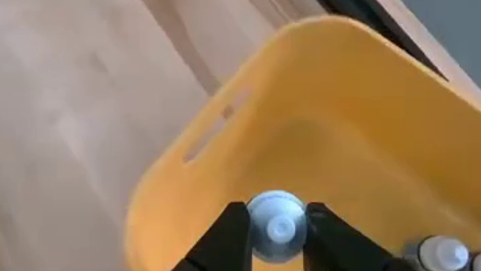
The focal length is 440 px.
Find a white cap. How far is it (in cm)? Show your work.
Pixel: (443, 254)
Opposite edges: (419, 255), (469, 255)
Span in the image = 469 - 419 = 50 px
True span ≈ 2.3 cm
Distance = focal length * true span / span in the image = 440 * 2.3 / 50 = 20.2 cm
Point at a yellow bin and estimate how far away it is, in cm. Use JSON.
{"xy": [352, 131], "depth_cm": 25.2}
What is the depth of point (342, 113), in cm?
24.7
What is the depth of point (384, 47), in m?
0.19
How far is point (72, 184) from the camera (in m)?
0.26
